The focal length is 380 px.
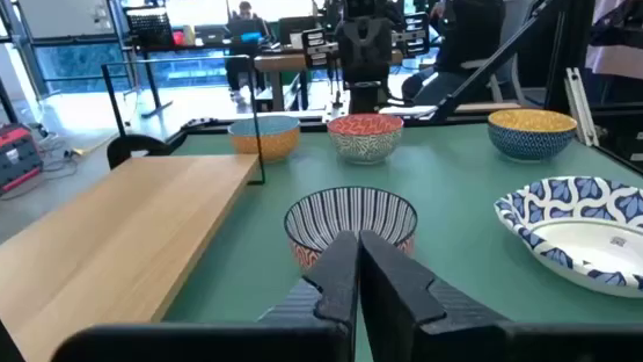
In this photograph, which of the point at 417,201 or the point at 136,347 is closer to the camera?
the point at 136,347

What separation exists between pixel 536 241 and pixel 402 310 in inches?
12.02

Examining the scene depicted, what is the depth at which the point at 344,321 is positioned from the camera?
2.23 inches

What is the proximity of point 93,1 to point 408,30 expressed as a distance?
4.56 m

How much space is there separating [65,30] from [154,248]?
4901 mm

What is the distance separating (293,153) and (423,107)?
330mm

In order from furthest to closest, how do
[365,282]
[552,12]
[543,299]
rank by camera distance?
[552,12], [543,299], [365,282]

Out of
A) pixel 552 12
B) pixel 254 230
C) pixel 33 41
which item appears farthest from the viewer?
pixel 33 41

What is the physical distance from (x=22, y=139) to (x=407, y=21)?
362.7 cm

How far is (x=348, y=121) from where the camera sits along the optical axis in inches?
26.34

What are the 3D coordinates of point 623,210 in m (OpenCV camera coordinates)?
(0.313, 0.031, 0.385)

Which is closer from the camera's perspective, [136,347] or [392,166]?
[136,347]

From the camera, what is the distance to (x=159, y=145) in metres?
0.71

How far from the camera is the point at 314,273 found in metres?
0.08

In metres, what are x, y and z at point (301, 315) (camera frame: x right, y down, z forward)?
(-0.003, 0.021, 0.060)

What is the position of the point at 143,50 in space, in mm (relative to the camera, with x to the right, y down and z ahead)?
(-1849, -1350, 3866)

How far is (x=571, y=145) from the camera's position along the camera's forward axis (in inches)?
24.78

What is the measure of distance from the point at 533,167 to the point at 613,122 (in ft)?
1.16

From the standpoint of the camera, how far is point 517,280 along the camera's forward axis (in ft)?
1.12

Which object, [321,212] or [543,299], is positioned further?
[321,212]

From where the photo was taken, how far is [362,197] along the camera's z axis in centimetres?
40.3

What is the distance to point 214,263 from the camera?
39.2 centimetres

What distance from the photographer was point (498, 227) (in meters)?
0.42
